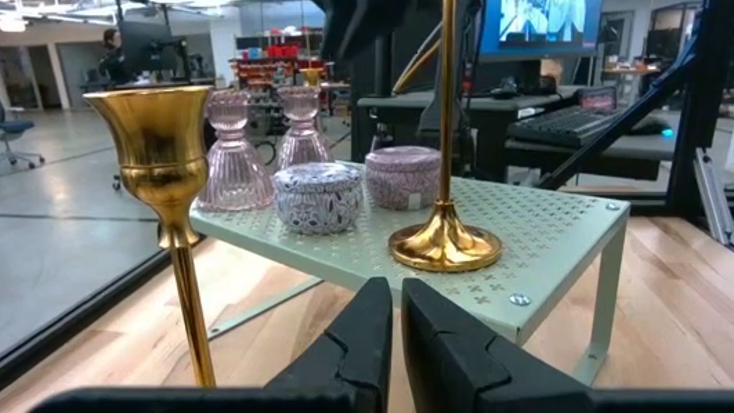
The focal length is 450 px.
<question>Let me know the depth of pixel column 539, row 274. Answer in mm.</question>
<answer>The camera is 238mm from pixel column 539, row 274.</answer>
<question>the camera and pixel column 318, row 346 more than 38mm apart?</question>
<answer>Yes</answer>
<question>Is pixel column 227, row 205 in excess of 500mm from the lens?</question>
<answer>No</answer>
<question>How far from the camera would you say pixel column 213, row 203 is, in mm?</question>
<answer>Approximately 378mm.</answer>
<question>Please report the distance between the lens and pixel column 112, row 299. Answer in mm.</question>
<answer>The depth is 505mm.</answer>
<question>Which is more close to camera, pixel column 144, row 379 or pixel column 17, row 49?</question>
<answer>The nearer one is pixel column 144, row 379.</answer>
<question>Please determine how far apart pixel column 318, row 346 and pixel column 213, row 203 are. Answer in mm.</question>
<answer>roughly 334mm</answer>
